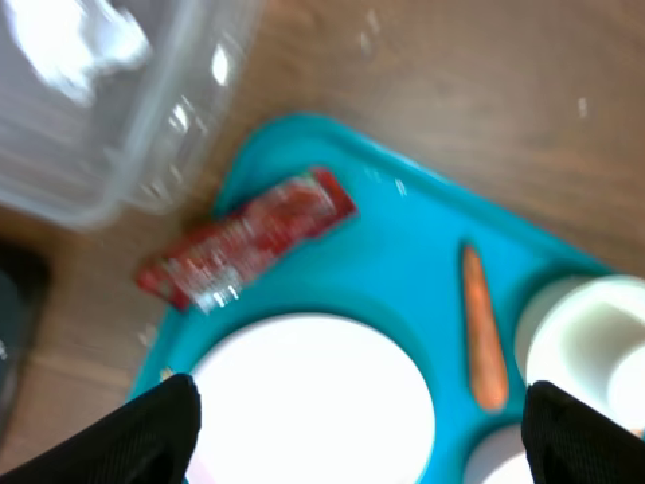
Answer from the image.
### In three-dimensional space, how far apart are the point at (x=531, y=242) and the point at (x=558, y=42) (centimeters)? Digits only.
14.1

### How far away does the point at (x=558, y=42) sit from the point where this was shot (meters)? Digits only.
0.288

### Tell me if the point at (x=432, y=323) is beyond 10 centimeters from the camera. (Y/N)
Y

